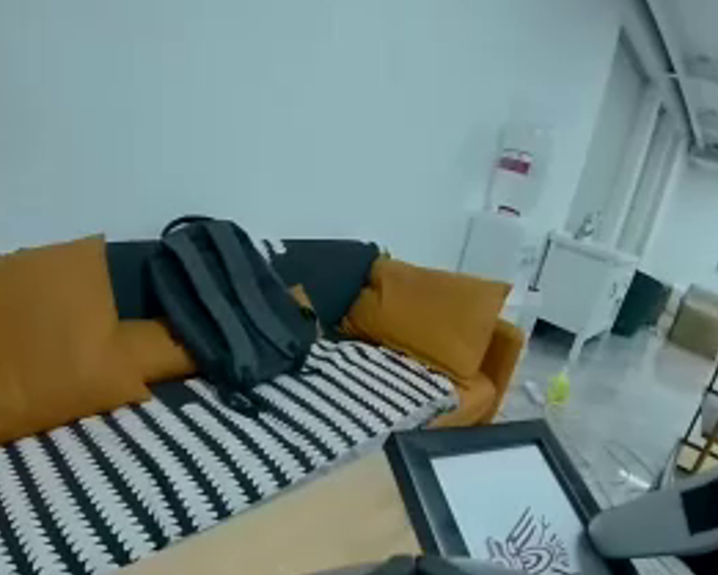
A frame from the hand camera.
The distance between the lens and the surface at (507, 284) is 134.9 cm.
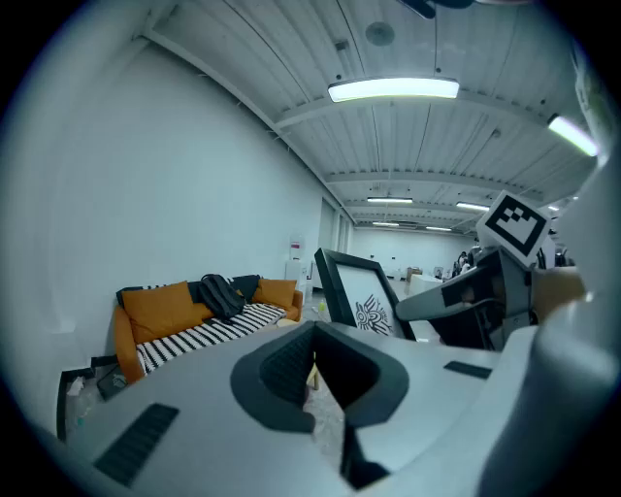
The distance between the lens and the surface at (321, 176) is 318.4 cm.
